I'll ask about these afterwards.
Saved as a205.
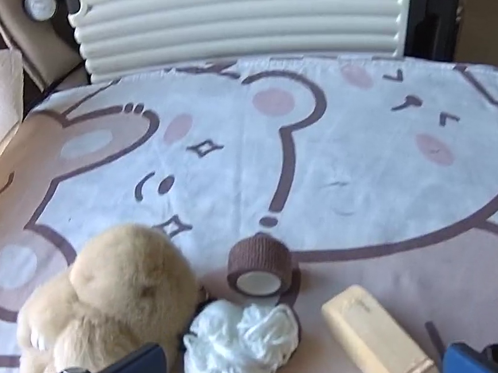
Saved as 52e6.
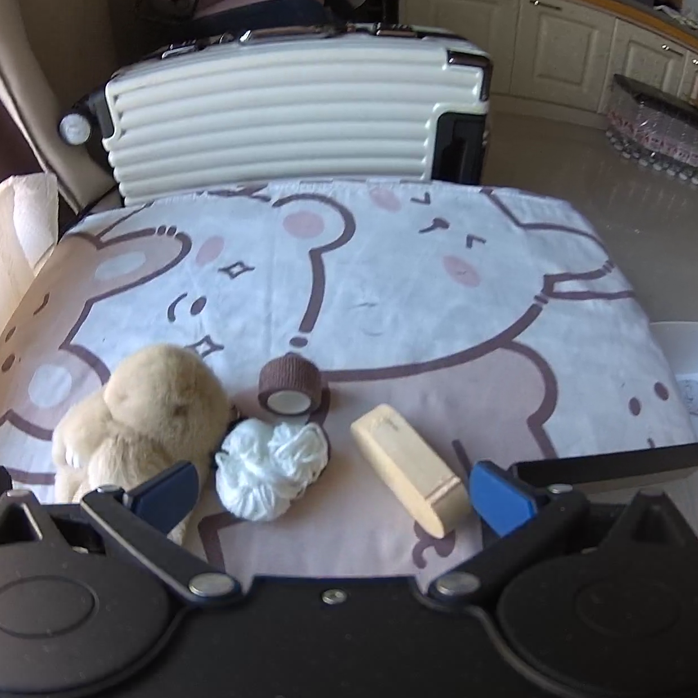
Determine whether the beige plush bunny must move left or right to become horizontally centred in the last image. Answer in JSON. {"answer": "right"}
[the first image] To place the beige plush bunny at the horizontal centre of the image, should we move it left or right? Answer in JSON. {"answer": "right"}
